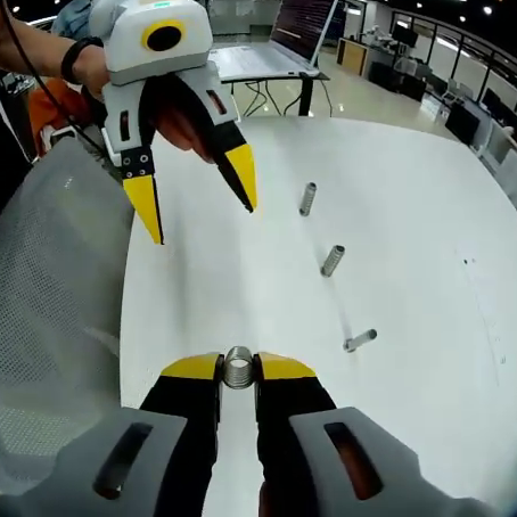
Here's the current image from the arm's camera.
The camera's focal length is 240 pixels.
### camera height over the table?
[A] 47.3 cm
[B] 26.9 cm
[B] 26.9 cm

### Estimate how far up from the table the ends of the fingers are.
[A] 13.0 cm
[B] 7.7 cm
[A] 13.0 cm

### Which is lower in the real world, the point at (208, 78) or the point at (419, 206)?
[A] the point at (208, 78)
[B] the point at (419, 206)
[B] the point at (419, 206)

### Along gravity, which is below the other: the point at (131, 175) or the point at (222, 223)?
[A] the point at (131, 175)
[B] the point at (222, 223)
[B] the point at (222, 223)

